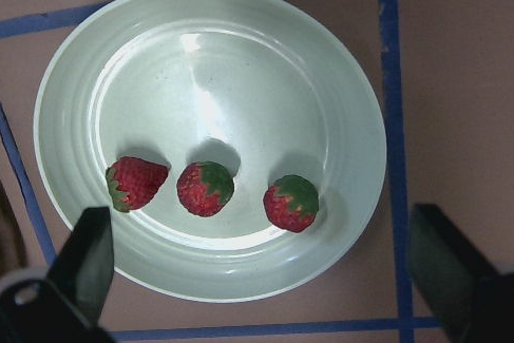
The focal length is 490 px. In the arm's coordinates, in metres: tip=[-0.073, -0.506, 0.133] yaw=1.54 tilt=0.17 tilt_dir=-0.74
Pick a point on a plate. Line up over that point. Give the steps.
Plate: at (186, 72)
Where the gripper would land: (273, 95)
Error right in the picture ≈ -0.048 m
Error up in the picture ≈ 0.013 m
Picture right, in the arm's axes = (cos(yaw), sin(yaw)) = (cos(1.54), sin(1.54)) = (0.031, 1.000)
Picture up, in the arm's axes = (-sin(yaw), cos(yaw)) = (-1.000, 0.031)
Move = error right × picture right + error up × picture up = -0.048 × (0.031, 1.000) + 0.013 × (-1.000, 0.031) = (-0.014, -0.048) m
Goal = tip + move = (-0.073, -0.506) + (-0.014, -0.048) = (-0.087, -0.554) m
Distance to move = √((-0.014)² + (-0.048)²) = 0.050 m
Lined up already (within 0.02 m)? 0.050 ≥ 0.02, so no
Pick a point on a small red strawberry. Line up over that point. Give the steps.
Small red strawberry: at (134, 177)
Where the gripper would land: (273, 95)
Error right in the picture ≈ -0.078 m
Error up in the picture ≈ -0.045 m
Picture right, in the arm's axes = (cos(yaw), sin(yaw)) = (cos(1.54), sin(1.54)) = (0.031, 1.000)
Picture up, in the arm's axes = (-sin(yaw), cos(yaw)) = (-1.000, 0.031)
Move = error right × picture right + error up × picture up = -0.078 × (0.031, 1.000) + (-0.045) × (-1.000, 0.031) = (0.043, -0.079) m
Goal = tip + move = (-0.073, -0.506) + (0.043, -0.079) = (-0.030, -0.585) m
Distance to move = √(0.043² + (-0.079)²) = 0.090 m
Lined up already (within 0.02 m)? 0.090 ≥ 0.02, so no
